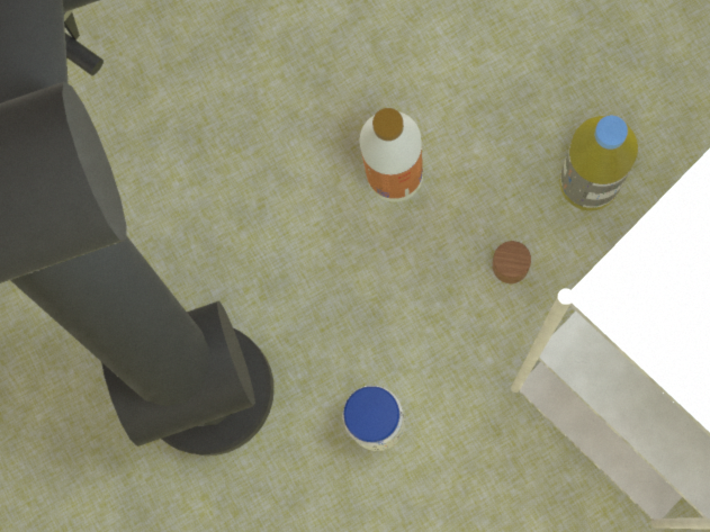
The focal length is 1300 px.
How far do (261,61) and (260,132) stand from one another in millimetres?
84

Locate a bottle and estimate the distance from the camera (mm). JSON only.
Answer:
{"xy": [598, 162], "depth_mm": 1281}

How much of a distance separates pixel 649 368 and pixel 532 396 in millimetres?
571

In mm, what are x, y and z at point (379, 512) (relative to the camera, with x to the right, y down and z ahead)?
(26, 261, 1381)

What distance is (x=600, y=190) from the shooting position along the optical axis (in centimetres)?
134.1

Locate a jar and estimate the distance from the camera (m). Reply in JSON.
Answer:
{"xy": [374, 417], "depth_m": 1.279}

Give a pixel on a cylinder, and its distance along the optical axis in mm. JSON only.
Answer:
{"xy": [511, 262], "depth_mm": 1386}

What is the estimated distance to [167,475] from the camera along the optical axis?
4.604 feet

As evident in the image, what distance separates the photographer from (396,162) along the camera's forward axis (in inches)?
51.37

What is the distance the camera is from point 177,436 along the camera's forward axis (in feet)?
4.51

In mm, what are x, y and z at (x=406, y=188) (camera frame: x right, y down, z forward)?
(56, -84, 1400)

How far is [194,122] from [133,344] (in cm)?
50.2

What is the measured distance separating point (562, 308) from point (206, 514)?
2.180ft

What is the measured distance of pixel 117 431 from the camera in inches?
55.75

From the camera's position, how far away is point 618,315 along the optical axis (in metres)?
0.82

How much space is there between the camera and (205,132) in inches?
58.08

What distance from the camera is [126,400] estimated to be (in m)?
1.20
